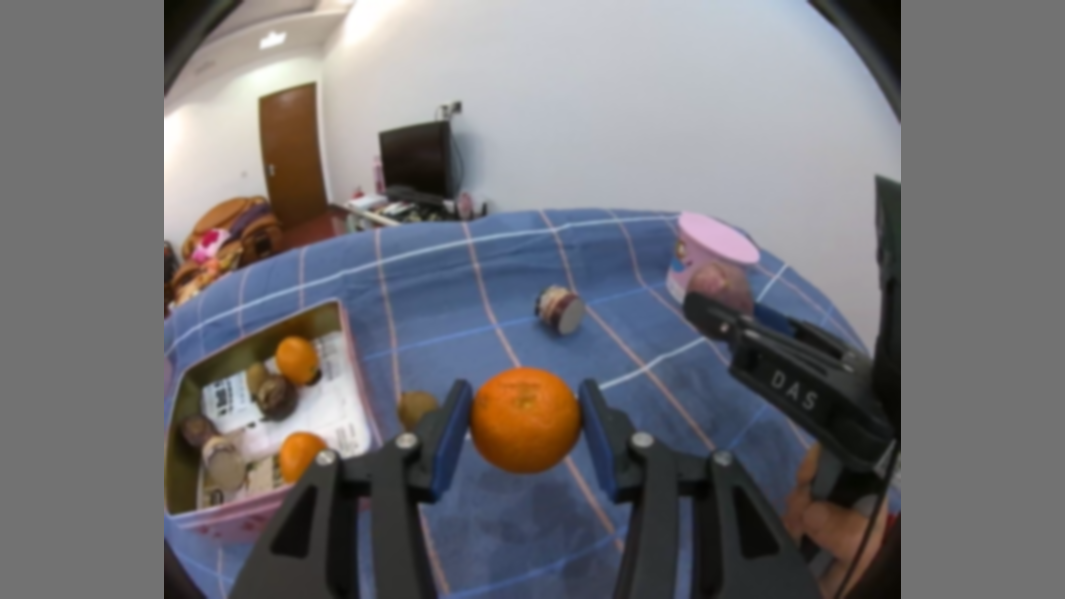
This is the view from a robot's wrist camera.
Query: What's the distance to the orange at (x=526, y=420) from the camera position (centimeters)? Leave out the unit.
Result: 9.6
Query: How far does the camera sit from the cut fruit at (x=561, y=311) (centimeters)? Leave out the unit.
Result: 22.1
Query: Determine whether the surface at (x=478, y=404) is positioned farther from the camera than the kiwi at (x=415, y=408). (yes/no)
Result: no
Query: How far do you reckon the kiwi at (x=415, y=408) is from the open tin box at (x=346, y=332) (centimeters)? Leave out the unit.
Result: 7.4
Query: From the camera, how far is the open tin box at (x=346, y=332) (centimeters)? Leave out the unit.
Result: 16.6
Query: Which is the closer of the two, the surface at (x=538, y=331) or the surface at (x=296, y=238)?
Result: surface at (x=538, y=331)
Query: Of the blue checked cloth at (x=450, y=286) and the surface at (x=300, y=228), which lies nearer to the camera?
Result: blue checked cloth at (x=450, y=286)
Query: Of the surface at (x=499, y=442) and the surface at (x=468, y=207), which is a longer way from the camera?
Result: surface at (x=468, y=207)
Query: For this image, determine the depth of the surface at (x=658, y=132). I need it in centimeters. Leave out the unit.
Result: 73.9
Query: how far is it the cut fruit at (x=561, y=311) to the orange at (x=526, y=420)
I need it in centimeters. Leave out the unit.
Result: 13.5
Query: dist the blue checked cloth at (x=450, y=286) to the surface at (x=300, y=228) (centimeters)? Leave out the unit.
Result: 403.9
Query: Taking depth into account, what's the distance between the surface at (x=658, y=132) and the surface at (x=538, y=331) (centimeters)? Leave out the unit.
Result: 93.3
